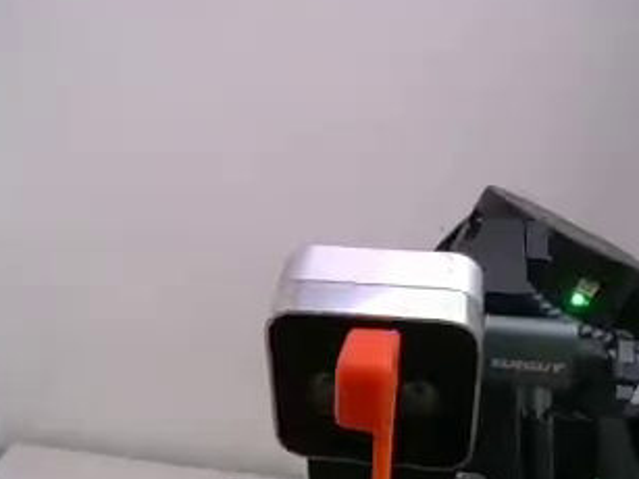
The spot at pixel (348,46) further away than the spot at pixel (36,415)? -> nope
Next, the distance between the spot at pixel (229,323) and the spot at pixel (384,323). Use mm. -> 815 mm
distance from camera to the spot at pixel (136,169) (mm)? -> 902 mm
